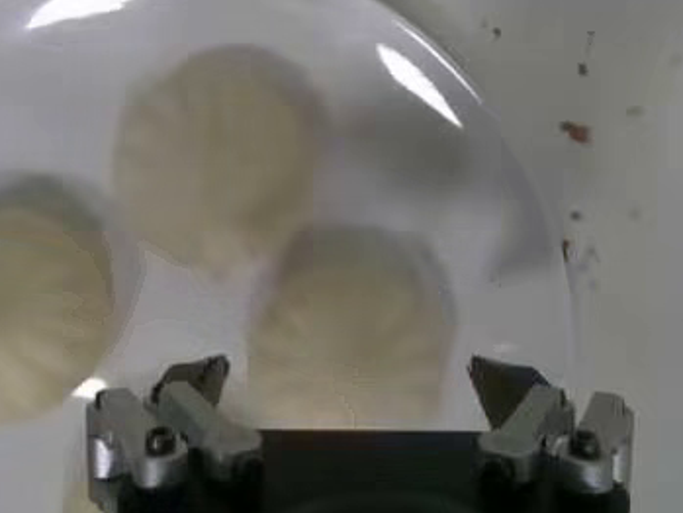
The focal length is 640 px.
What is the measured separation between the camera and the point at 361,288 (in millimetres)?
274

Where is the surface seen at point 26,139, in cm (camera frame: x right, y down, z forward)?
(-12.6, -4.6, 24.8)

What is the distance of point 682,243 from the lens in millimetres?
302

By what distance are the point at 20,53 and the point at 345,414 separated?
0.198m

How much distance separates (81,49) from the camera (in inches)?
9.70

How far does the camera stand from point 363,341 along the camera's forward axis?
0.274 metres

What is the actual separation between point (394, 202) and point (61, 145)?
0.454ft

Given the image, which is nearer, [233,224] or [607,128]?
[233,224]

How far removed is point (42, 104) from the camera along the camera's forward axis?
0.247 meters

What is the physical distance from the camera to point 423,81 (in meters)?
0.263

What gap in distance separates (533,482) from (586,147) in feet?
0.609

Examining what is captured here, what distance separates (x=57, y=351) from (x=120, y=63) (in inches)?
4.67

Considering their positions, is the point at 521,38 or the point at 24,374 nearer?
the point at 24,374

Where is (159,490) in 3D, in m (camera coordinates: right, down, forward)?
(-0.040, 0.051, 0.142)

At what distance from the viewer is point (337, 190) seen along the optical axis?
0.270m

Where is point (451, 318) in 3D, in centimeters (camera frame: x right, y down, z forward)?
(4.7, 2.6, 27.9)

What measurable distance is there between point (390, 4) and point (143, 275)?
157mm

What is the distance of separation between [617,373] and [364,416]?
11.7 centimetres

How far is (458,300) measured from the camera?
0.278 metres

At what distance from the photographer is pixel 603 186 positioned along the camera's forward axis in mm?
295
